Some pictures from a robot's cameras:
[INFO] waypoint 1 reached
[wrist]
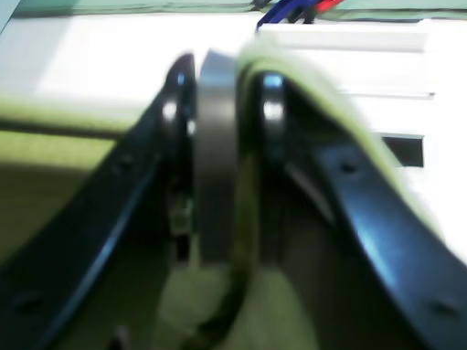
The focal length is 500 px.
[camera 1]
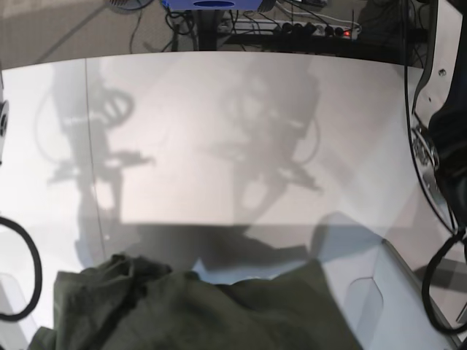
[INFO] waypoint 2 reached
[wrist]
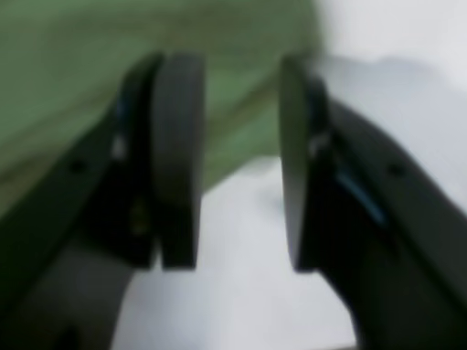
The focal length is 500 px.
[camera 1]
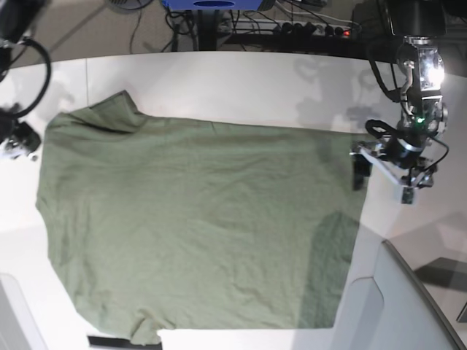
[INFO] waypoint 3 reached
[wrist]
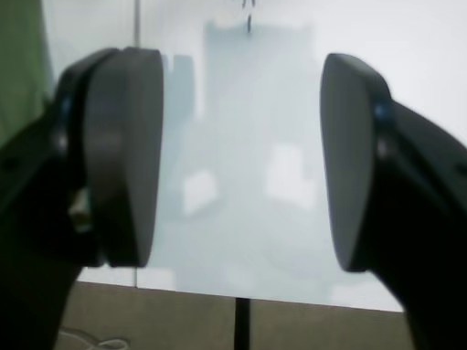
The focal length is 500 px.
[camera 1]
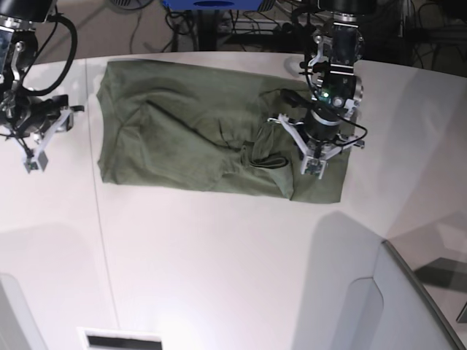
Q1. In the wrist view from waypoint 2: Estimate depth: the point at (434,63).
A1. about 18.2 centimetres

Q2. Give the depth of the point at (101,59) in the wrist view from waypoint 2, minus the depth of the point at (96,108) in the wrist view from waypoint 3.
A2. 13.5 centimetres

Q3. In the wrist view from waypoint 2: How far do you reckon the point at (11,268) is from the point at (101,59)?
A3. about 17.2 centimetres

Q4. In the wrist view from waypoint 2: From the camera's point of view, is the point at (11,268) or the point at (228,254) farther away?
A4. the point at (228,254)

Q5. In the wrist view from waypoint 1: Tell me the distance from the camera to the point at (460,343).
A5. about 5.3 centimetres

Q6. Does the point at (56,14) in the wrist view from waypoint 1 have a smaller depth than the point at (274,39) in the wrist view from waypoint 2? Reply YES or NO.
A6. NO

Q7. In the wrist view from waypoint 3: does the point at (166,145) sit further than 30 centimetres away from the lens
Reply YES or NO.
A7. NO

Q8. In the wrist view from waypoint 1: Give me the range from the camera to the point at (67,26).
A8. about 81.3 centimetres

